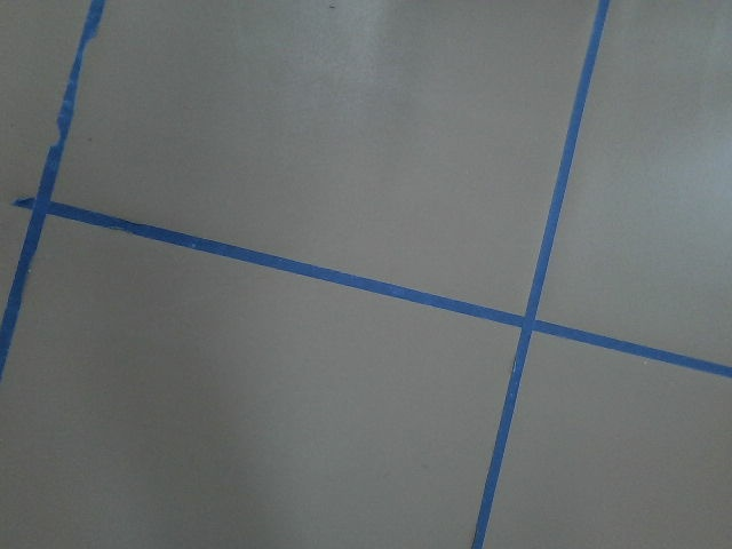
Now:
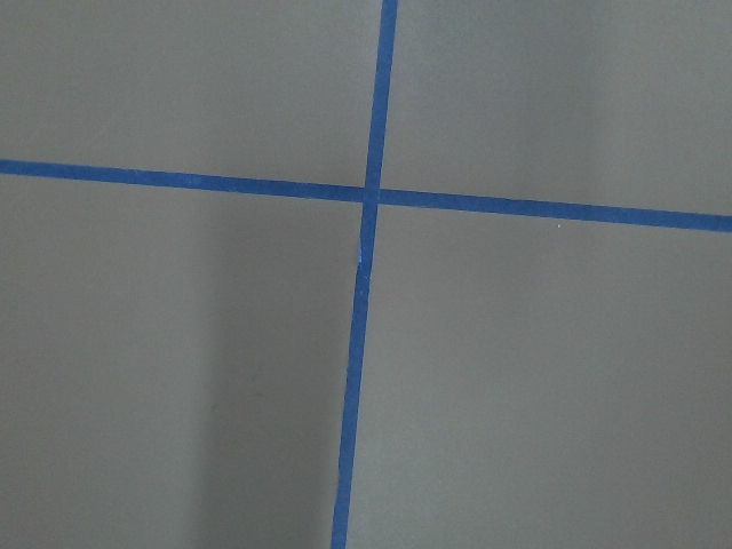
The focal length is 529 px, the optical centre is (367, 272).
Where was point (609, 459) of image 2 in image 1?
[652, 525]
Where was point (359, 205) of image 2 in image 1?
[518, 329]
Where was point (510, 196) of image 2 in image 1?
[619, 338]
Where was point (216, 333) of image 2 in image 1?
[398, 415]
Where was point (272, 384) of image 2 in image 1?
[436, 460]
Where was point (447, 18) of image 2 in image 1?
[597, 206]
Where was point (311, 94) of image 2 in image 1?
[497, 240]
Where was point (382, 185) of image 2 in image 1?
[537, 317]
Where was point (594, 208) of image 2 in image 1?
[667, 354]
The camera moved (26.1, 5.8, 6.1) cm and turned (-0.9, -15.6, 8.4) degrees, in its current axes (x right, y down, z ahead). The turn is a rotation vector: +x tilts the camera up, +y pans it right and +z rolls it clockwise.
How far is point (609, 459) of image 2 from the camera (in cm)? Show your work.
In image 1: (652, 525)
Lens distortion: small
Corrected for the turn = (652, 525) rotated by (0.9, 15.6, -8.4) degrees = (918, 506)
Disparity in x = 918 - 609 = 309 px
Pixels from centre = 918 - 367 = 551 px
Depth = (focal length * move right - pixels from centre * move ahead) / disparity = (529 * 26.1 - 551 * 6.1) / 309 = (13806.9 - 3361.1) / 309 = 10445.8 / 309 = 33.8 cm
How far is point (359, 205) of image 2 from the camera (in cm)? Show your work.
In image 1: (518, 329)
Lens distortion: small
Corrected for the turn = (518, 329) rotated by (0.9, 15.6, -8.4) degrees = (698, 290)
Disparity in x = 698 - 359 = 339 px
Pixels from centre = 698 - 367 = 331 px
Depth = (focal length * move right - pixels from centre * move ahead) / disparity = (529 * 26.1 - 331 * 6.1) / 339 = (13806.9 - 2019.1) / 339 = 11787.8 / 339 = 34.8 cm
